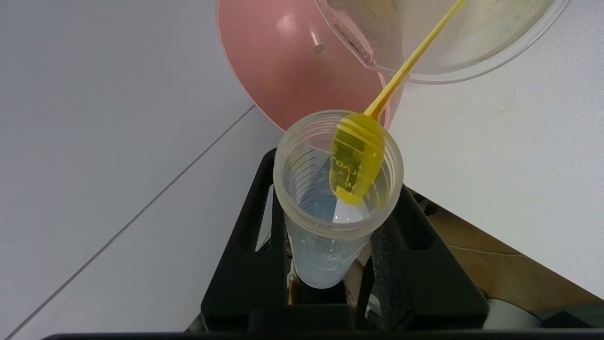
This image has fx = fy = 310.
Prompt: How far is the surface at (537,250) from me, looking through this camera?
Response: ~11.9 inches

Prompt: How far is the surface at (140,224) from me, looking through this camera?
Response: ~14.3 inches

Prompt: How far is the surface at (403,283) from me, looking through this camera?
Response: ~2.7 inches

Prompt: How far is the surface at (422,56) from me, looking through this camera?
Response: ~9.2 inches

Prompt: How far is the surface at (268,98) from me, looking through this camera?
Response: ~11.1 inches

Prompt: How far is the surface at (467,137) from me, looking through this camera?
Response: ~10.2 inches

